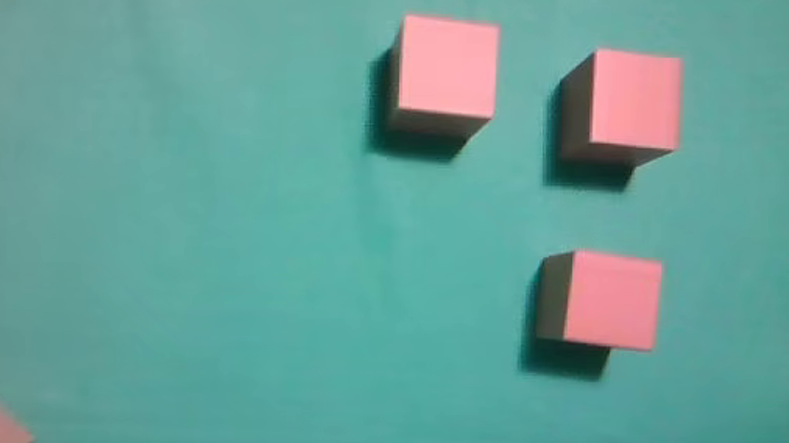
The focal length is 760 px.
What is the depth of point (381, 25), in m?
0.259
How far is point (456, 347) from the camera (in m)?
0.263
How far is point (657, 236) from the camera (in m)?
0.274
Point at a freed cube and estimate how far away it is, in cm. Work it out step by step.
Location: (621, 99)
Edges: (562, 103), (680, 112)
Span in pixels = √((680 - 562)² + (112 - 103)²) = 118 px
True span ≈ 3.8 cm
Depth = focal length × true span / span in pixels = 760 × 3.8 / 118 = 24.5 cm
